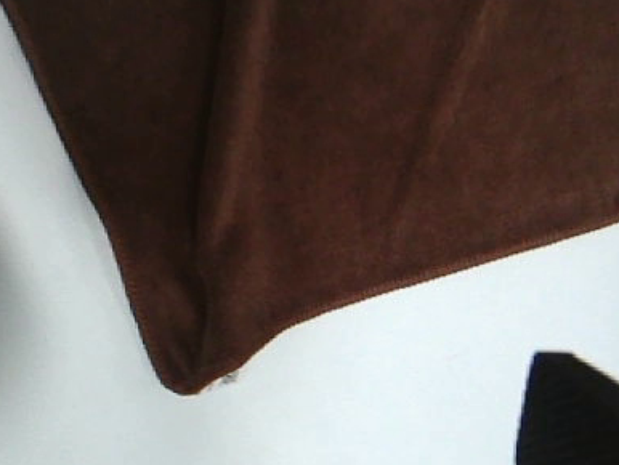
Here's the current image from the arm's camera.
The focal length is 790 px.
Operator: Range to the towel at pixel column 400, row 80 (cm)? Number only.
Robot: 33.8
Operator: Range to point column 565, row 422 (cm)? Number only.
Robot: 11.2
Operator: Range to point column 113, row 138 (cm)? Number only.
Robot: 31.9
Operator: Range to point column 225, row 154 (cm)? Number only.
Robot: 31.7
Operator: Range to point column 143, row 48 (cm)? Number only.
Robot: 31.6
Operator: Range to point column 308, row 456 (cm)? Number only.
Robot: 36.2
